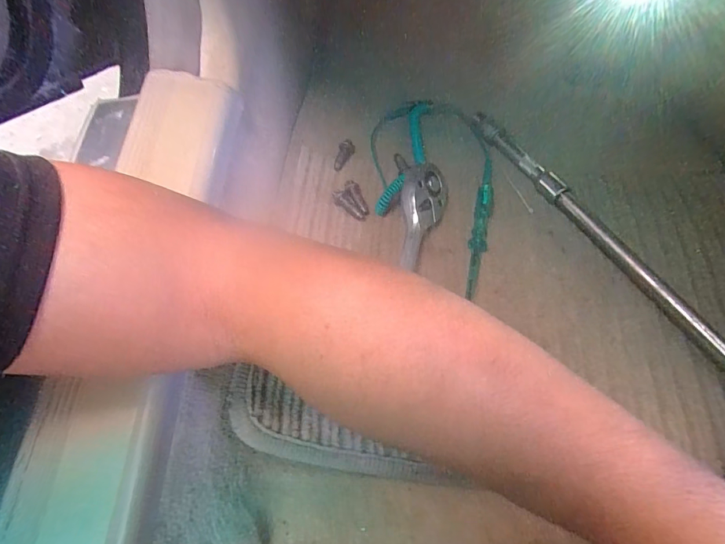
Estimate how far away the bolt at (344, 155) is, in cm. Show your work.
Edge pixels: (353, 143), (333, 167)
Real size ≈ 3.3 cm
Size in the image = √((353 − 333)² + (167 − 143)²) = 31 px
Focal length ≈ 420 px
Distance = focal length × real size / size in the image = 420 × 3.3 / 31 = 44.7 cm
